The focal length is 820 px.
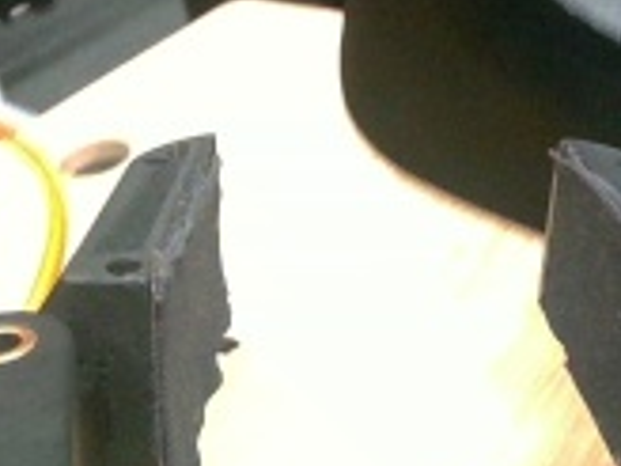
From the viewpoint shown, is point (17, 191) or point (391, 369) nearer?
point (391, 369)

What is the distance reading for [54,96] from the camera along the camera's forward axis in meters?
1.908

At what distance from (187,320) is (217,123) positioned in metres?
0.484

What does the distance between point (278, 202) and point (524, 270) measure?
0.148 meters

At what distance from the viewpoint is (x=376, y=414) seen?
35.0cm

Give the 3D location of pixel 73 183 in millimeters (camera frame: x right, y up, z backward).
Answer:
(-151, 32, -522)

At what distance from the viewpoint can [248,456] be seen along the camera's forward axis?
1.127ft

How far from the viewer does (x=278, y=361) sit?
382 millimetres

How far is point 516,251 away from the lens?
41.8 centimetres

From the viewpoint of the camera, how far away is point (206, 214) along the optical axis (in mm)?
91

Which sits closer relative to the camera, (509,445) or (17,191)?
(509,445)

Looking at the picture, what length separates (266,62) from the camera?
0.620m

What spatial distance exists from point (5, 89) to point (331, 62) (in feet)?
5.225

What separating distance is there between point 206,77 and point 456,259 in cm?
28.0

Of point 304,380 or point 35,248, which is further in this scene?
point 35,248

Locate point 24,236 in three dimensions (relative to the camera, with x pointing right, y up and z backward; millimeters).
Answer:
(-170, -2, -486)

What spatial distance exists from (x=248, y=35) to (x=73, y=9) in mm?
1843

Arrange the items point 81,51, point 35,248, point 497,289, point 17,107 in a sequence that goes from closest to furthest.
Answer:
1. point 497,289
2. point 35,248
3. point 17,107
4. point 81,51

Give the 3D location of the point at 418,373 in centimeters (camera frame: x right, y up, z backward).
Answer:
(4.7, -6.1, -36.6)

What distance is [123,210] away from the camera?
0.087m

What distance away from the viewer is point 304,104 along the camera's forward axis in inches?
22.19

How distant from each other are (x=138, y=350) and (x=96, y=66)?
2059 mm

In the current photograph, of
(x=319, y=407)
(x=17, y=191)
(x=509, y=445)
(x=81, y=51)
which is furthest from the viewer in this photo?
(x=81, y=51)
